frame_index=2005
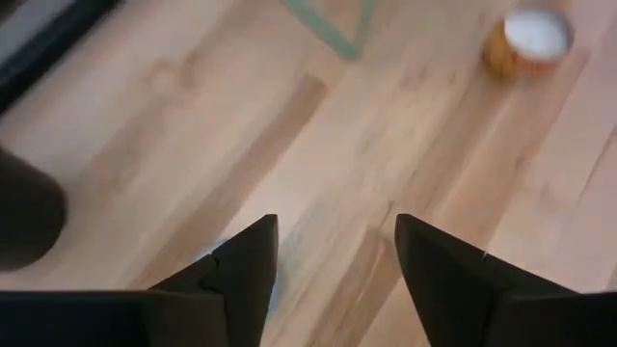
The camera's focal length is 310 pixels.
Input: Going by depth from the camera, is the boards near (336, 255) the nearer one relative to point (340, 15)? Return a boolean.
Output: True
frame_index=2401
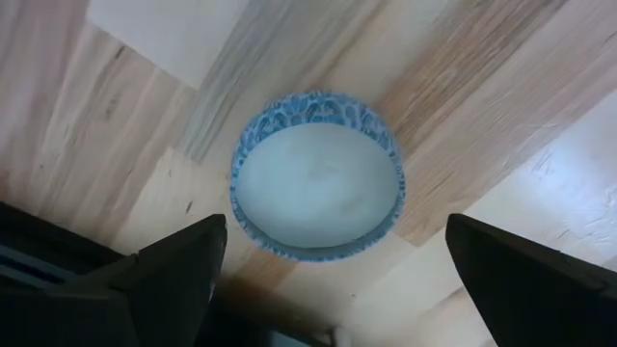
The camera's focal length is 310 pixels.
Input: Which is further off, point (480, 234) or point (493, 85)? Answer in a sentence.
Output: Of point (480, 234) and point (493, 85), the more distant from the viewpoint is point (493, 85).
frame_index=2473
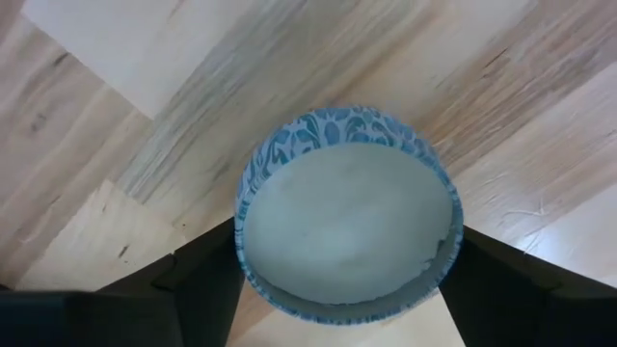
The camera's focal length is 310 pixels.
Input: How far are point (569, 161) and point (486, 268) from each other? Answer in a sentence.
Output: Point (569, 161) and point (486, 268) sit about 6.7 cm from each other.
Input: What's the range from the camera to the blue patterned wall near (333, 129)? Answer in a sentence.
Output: The estimated depth of the blue patterned wall near (333, 129) from the camera is 7.5 cm.
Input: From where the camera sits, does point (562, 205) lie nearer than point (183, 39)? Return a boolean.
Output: False
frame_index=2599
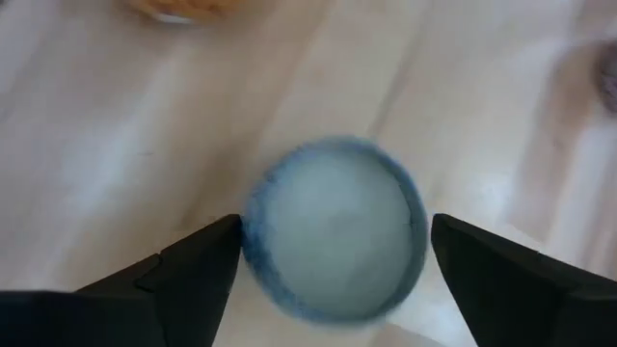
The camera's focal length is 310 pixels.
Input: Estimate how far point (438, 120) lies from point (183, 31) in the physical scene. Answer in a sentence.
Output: Measured point to point, point (183, 31) and point (438, 120) are 12.6 cm apart.
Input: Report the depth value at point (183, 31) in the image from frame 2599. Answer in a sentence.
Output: Point (183, 31) in the image from frame 2599 has a depth from the camera of 12.5 cm.
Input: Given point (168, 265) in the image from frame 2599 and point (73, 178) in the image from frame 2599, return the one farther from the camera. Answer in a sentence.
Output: Of point (168, 265) in the image from frame 2599 and point (73, 178) in the image from frame 2599, the one sitting further away is point (73, 178) in the image from frame 2599.
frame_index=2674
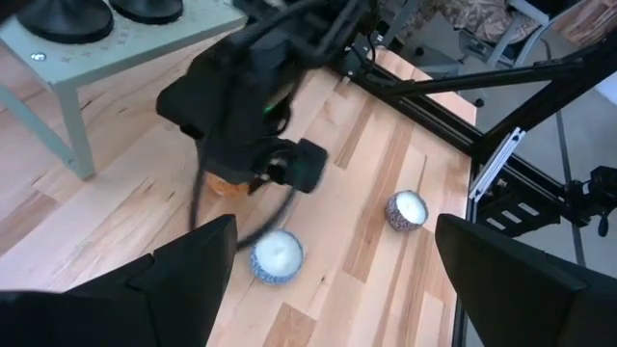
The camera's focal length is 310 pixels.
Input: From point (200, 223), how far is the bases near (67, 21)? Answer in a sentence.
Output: In the real scene, point (200, 223) and the bases near (67, 21) are separated by 23.9 cm, point to point.
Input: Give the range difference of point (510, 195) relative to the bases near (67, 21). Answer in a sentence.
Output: The additional distance from the camera to point (510, 195), beyond the bases near (67, 21), is 41.9 cm.
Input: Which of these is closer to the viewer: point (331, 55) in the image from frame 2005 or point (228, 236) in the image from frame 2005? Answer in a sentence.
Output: Comparing point (331, 55) in the image from frame 2005 with point (228, 236) in the image from frame 2005, the nearer to the camera is point (228, 236) in the image from frame 2005.
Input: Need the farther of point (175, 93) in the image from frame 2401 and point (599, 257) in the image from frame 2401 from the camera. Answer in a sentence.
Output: In terms of distance to the camera, between point (175, 93) in the image from frame 2401 and point (599, 257) in the image from frame 2401 the larger belongs to point (599, 257) in the image from frame 2401.
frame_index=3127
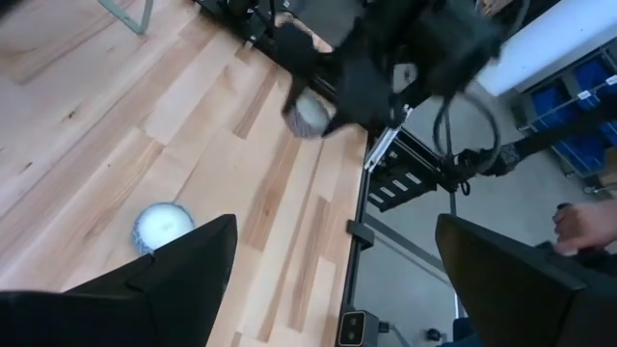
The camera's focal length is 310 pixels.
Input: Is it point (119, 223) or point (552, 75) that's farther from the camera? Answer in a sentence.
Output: Of point (119, 223) and point (552, 75), the one with the larger depth is point (552, 75).
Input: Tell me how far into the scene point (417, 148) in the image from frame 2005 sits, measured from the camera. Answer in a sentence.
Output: In camera coordinates, point (417, 148) in the image from frame 2005 has a depth of 26.5 cm.
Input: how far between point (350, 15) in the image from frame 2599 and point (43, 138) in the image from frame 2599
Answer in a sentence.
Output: Point (350, 15) in the image from frame 2599 and point (43, 138) in the image from frame 2599 sit about 13.3 cm from each other.
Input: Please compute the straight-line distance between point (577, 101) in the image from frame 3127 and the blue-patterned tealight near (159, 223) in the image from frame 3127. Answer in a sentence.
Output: As the crow flies, point (577, 101) in the image from frame 3127 to the blue-patterned tealight near (159, 223) in the image from frame 3127 is 421.6 cm.
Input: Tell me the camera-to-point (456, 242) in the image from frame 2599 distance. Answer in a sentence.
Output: The distance from the camera to point (456, 242) in the image from frame 2599 is 9.2 cm.
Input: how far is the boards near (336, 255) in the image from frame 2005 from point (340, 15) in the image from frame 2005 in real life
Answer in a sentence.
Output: The real-world distance between point (340, 15) in the image from frame 2005 and the boards near (336, 255) in the image from frame 2005 is approximately 23.3 cm.
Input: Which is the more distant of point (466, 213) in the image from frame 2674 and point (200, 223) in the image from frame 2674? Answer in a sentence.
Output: Of point (466, 213) in the image from frame 2674 and point (200, 223) in the image from frame 2674, the more distant from the viewpoint is point (466, 213) in the image from frame 2674.
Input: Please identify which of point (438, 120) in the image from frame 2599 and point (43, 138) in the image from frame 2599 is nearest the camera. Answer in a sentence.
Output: Of the two, point (438, 120) in the image from frame 2599 and point (43, 138) in the image from frame 2599, the one nearest the camera is point (43, 138) in the image from frame 2599.
